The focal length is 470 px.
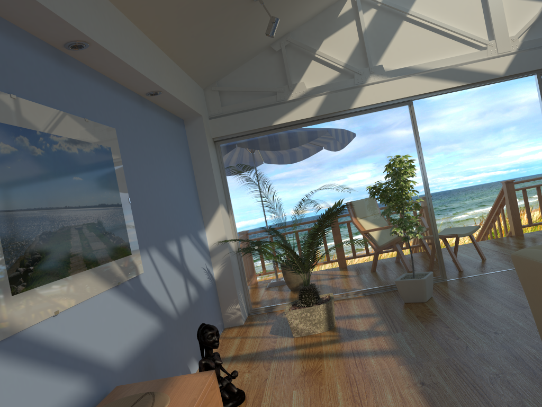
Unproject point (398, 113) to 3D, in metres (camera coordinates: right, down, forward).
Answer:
(1.38, -0.98, 5.08)

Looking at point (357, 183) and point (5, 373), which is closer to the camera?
point (5, 373)

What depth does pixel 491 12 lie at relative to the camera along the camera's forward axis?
489cm

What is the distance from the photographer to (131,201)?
305 centimetres

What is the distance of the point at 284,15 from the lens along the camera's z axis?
15.0ft

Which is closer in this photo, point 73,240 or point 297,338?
point 73,240

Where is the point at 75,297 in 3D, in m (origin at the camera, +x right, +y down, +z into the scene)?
(-0.89, 0.43, 2.15)

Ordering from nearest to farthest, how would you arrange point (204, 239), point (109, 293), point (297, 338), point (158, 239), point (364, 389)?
point (109, 293) → point (364, 389) → point (158, 239) → point (297, 338) → point (204, 239)

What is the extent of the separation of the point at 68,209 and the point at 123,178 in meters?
0.75

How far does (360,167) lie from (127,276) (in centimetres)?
310

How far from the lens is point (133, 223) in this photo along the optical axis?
2.99 meters

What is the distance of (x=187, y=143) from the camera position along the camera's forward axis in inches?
190

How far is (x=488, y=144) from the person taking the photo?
11077 mm

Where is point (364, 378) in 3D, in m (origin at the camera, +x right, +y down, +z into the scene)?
(0.59, 1.10, 2.95)

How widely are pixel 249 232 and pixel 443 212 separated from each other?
7587mm

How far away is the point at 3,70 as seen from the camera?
1956 millimetres

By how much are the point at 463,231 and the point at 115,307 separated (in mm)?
4404

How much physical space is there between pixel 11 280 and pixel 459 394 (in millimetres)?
2233

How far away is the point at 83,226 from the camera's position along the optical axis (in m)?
2.35

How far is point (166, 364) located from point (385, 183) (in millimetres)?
2720

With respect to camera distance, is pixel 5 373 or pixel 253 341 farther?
pixel 253 341

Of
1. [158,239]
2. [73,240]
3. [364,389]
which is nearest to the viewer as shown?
[73,240]

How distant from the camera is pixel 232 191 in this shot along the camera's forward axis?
5.26 m
